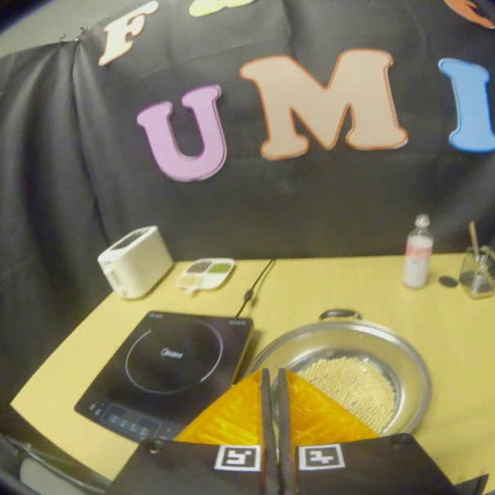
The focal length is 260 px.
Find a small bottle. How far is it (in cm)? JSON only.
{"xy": [418, 251], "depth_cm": 51.4}
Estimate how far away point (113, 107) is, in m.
0.513
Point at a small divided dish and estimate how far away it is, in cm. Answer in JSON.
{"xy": [207, 273], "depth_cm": 73.5}
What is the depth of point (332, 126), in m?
0.536
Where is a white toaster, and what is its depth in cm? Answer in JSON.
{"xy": [136, 261], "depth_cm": 64.1}
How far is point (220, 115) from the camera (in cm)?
56.3
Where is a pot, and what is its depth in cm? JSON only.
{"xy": [345, 372], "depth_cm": 38.6}
